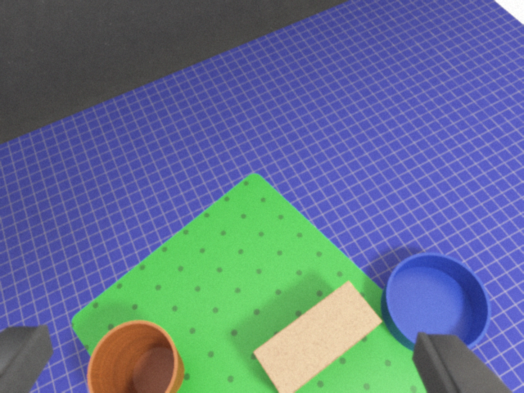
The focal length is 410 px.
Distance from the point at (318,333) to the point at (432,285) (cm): 17
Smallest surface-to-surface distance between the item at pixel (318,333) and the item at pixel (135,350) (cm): 7
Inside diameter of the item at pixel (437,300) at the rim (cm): 10
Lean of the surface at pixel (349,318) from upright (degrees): 90
